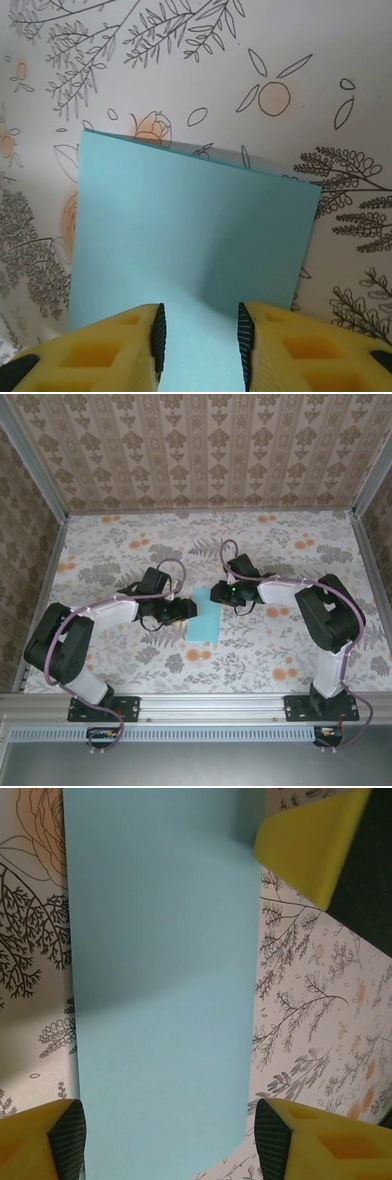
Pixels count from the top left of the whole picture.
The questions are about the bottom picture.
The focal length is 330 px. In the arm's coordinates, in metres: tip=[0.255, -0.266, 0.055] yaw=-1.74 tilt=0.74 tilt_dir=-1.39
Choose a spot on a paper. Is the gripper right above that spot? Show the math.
Paper: pixel (161, 958)
Going straight down, the gripper lands at: (97, 1067)
Gap right in the picture ≈ 0.030 m
Gap up in the picture ≈ 0.038 m
Picture right, in the arm's axes = (cos(yaw), sin(yaw)) = (cos(-1.74), sin(-1.74)) = (-0.168, -0.986)
Picture up, in the arm's axes = (-sin(yaw), cos(yaw)) = (0.986, -0.168)
Move = gap right * picture right + gap up * picture up = 0.030 * (-0.168, -0.986) + 0.038 * (0.986, -0.168) = (0.032, -0.036) m
Target = tip + move = (0.255, -0.266) + (0.032, -0.036) = (0.287, -0.302) m
Length of the move = sqrt(0.032^2 + (-0.036)^2) = 0.048 m
Lined up (within 0.02 m)? 0.048 >= 0.02, so no
